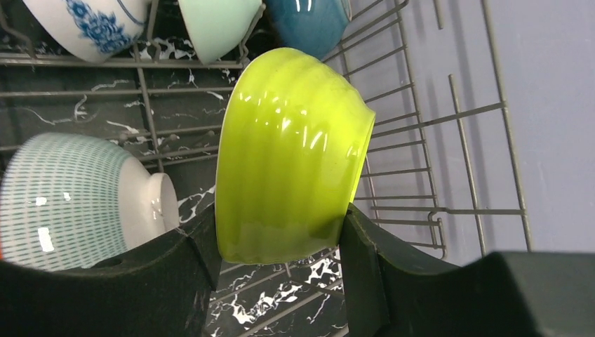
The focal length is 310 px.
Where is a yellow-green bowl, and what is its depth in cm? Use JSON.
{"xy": [296, 131], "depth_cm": 10.6}
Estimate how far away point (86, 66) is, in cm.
24.7
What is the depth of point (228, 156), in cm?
10.6
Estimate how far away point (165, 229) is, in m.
0.18
